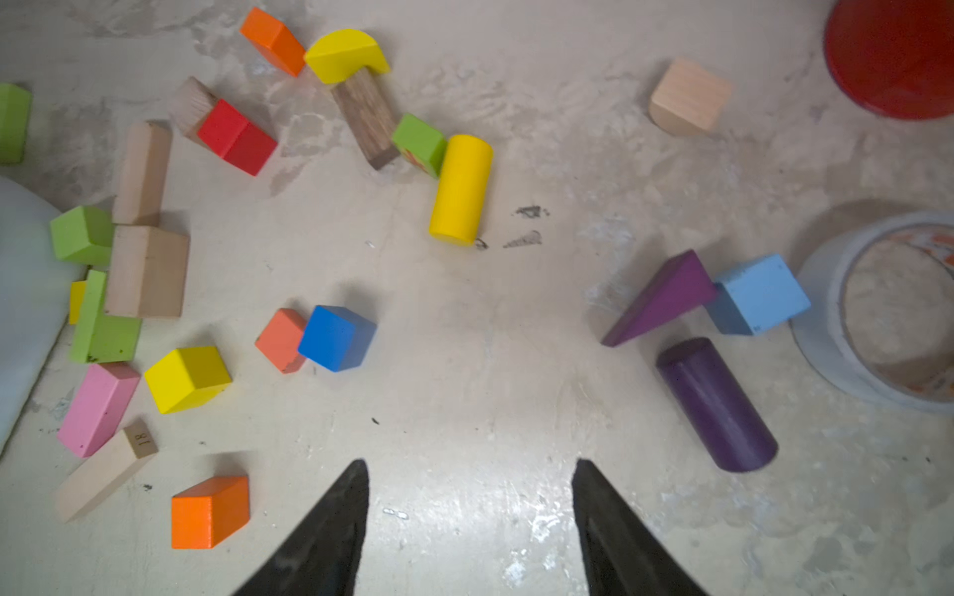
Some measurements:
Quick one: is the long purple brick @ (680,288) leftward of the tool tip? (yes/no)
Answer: no
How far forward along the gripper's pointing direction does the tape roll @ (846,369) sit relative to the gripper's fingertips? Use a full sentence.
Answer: The forward distance from the fingertips along the gripper's axis to the tape roll @ (846,369) is 7.6 centimetres.
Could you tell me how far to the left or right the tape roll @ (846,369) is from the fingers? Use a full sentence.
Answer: With respect to the gripper tips, the lateral displacement of the tape roll @ (846,369) is 19.0 centimetres right.
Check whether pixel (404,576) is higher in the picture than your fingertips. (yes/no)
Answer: No.
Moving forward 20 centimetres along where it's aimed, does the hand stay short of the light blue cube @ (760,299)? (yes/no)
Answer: no
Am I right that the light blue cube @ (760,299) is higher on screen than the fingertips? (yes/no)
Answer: Yes.
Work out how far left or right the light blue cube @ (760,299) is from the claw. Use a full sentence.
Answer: With respect to the gripper tips, the lateral displacement of the light blue cube @ (760,299) is 14.6 centimetres right.
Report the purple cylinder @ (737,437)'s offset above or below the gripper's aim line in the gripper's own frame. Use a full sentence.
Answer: The TCP, moving up or down in the tool frame to center on the purple cylinder @ (737,437), needs to go 4.9 centimetres down.
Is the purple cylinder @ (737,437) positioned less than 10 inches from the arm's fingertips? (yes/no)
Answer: yes
